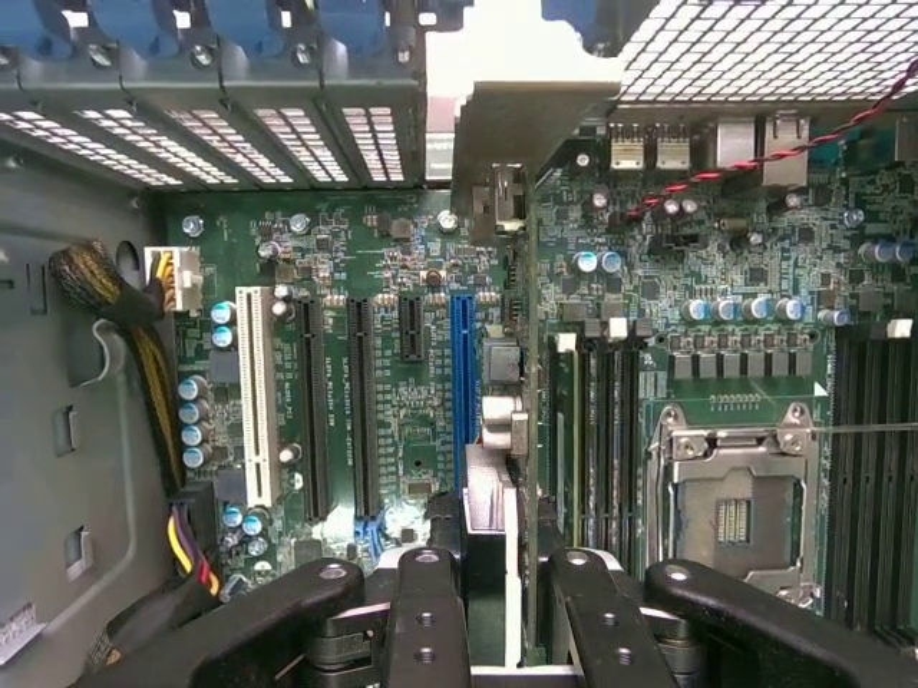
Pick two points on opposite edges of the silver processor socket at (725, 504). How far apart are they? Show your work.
Real span ~ 7.5 cm
Endpoints: (647, 504), (815, 504)
Span in the image = 815 - 647 = 168 px
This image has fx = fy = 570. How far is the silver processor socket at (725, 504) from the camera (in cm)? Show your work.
Depth = focal length * real span / span in the image = 570 * 7.5 / 168 = 25.4 cm
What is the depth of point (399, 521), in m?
0.235
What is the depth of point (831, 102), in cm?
19.2
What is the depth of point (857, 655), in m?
0.078
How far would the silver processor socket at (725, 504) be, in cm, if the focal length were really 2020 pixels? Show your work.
Depth = focal length * real span / span in the image = 2020 * 7.5 / 168 = 90.2 cm
